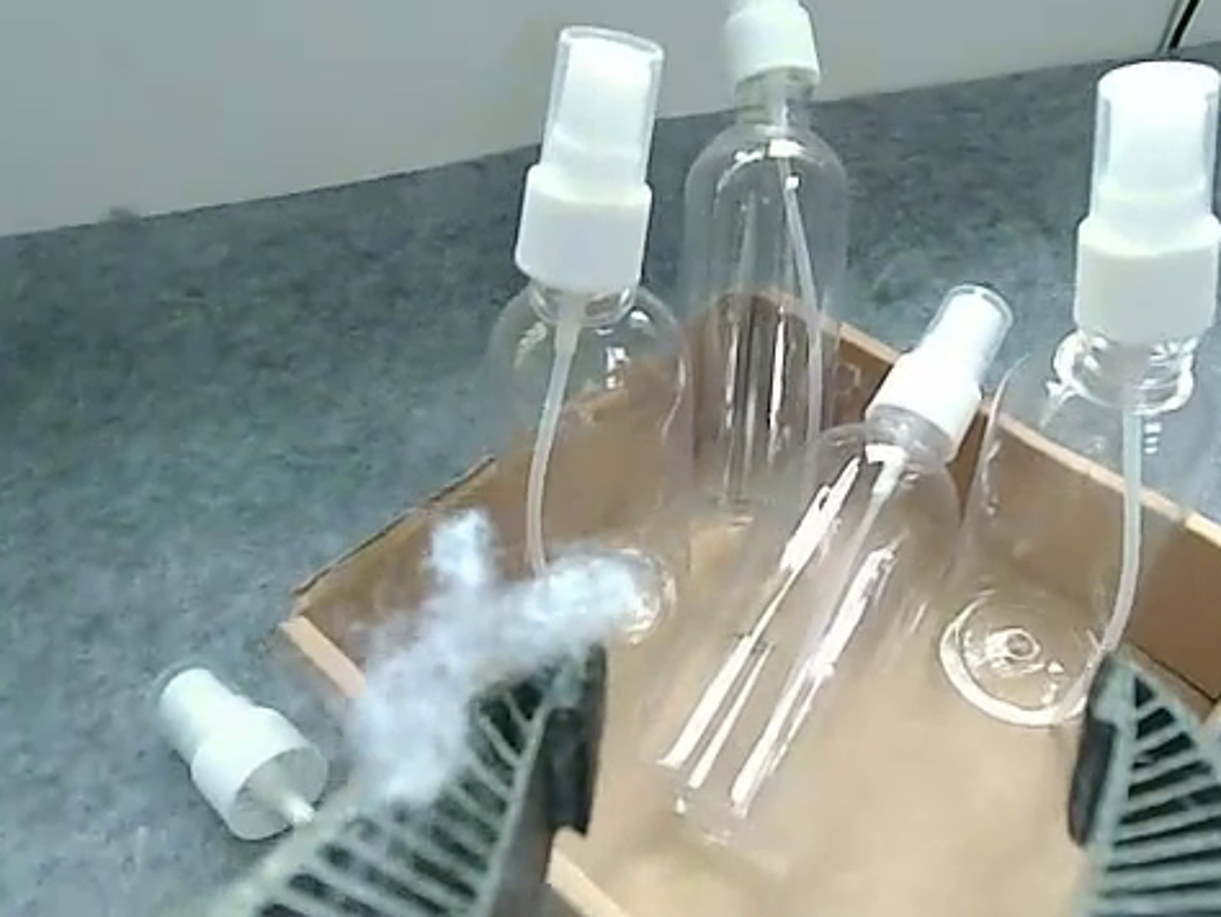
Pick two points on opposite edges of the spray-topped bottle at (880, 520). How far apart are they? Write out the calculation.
Actual span ~ 14.0 cm
Endpoints: (695, 821), (1008, 315)
Span in pixels = sqrt((1008 - 695)**2 + (821 - 315)**2) = 595 px
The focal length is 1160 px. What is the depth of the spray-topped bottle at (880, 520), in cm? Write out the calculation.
Distance = focal length * actual span / span in pixels = 1160 * 14.0 / 595 = 27.3 cm
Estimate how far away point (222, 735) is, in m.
0.244
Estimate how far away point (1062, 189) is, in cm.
41.8
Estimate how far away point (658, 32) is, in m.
0.424
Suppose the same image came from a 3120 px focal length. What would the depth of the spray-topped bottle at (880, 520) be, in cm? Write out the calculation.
Distance = focal length * actual span / span in pixels = 3120 * 14.0 / 595 = 73.4 cm
